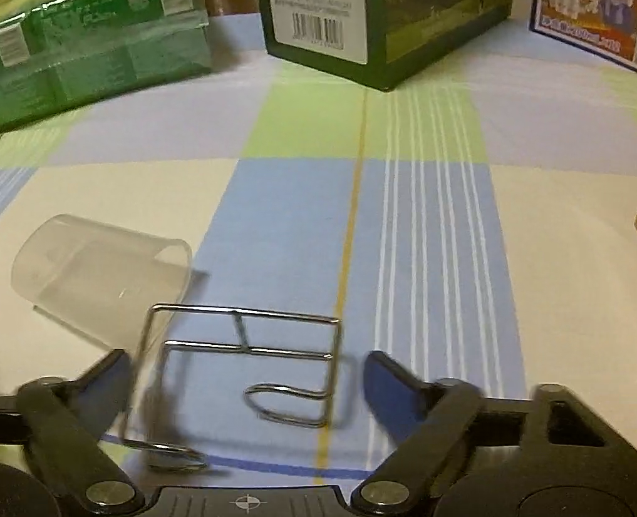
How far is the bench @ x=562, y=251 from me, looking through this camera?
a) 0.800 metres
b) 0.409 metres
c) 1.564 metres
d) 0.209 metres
d

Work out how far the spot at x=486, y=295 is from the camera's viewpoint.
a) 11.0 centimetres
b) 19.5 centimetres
b

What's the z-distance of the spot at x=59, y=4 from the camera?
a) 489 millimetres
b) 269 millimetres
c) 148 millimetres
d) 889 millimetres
b

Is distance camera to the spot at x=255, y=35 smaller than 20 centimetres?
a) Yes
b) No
b

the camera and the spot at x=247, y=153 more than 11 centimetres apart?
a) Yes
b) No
a

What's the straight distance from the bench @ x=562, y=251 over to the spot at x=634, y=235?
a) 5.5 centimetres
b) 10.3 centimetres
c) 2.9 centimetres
a

